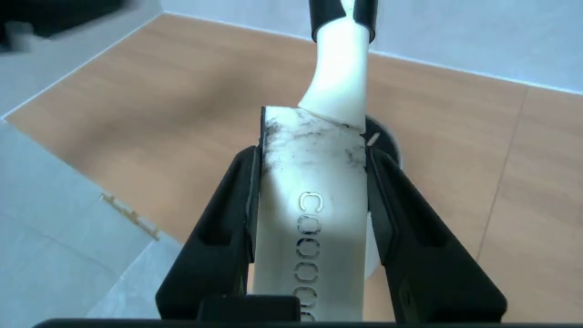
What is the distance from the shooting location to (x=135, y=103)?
2.591 feet

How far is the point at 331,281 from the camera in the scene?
0.112 meters

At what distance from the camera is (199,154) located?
62.2cm

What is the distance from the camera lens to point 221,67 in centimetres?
82.9

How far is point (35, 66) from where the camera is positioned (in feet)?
2.688

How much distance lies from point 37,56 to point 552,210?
119.6cm

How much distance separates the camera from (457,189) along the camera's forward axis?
18.77 inches

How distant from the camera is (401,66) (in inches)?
27.39

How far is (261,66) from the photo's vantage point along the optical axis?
79.9cm

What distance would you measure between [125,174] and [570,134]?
83.8 centimetres

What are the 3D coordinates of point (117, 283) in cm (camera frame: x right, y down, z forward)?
(-79.1, 55.5, 136.4)

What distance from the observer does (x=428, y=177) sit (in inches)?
19.66

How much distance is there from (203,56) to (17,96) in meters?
0.510

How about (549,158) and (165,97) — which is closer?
(549,158)

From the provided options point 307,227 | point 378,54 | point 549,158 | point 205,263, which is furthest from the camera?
point 378,54

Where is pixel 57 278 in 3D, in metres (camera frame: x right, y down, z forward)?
(-0.847, 0.422, 1.087)

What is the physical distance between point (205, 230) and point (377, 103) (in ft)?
1.978

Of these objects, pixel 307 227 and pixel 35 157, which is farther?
pixel 35 157

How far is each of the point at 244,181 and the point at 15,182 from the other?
1.108 metres

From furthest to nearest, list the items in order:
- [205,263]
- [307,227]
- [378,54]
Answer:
[378,54] → [307,227] → [205,263]

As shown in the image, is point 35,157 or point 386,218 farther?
point 35,157

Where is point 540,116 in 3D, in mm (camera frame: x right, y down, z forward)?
(462, -86, 544)

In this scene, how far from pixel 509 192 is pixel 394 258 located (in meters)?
0.486
